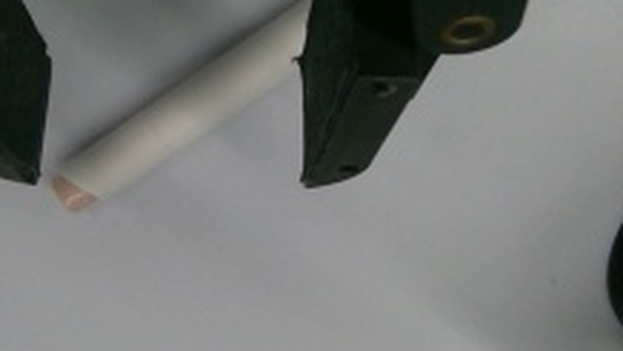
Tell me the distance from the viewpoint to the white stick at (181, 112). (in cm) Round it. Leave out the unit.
14
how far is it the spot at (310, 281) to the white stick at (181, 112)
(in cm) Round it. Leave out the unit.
7
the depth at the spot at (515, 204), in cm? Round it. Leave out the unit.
18
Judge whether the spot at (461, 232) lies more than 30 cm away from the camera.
No.
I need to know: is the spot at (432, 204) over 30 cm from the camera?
No.
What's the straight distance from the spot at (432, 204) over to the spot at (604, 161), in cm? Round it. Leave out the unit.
5
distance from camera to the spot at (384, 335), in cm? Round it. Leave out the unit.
19
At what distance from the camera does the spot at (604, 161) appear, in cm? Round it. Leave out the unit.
18
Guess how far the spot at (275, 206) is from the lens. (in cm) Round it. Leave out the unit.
17
